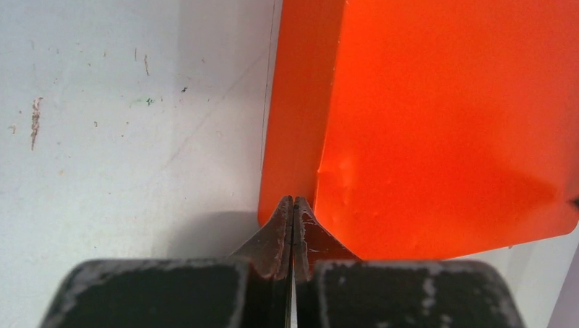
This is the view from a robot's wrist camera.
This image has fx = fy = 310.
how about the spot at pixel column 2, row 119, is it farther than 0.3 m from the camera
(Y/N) N
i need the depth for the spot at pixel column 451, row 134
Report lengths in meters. 0.190 m
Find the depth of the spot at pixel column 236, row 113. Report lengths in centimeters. 18.1 cm
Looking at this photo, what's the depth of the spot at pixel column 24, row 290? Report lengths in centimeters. 15.5 cm
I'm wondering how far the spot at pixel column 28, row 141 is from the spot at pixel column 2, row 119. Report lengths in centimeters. 1.2 cm
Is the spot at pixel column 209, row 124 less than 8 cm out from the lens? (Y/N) N
